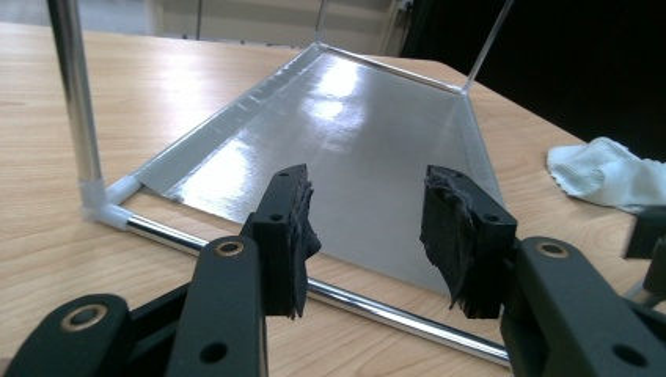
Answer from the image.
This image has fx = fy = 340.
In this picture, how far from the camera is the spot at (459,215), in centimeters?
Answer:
Maybe 8 centimeters.
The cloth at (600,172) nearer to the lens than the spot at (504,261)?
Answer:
No.
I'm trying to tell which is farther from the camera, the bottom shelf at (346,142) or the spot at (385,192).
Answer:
The bottom shelf at (346,142), by depth.
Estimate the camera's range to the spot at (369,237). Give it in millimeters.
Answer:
233 millimeters from the camera.
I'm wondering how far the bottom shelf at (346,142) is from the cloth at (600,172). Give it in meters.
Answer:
Around 0.26 meters.
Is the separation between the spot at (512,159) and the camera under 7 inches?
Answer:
No.
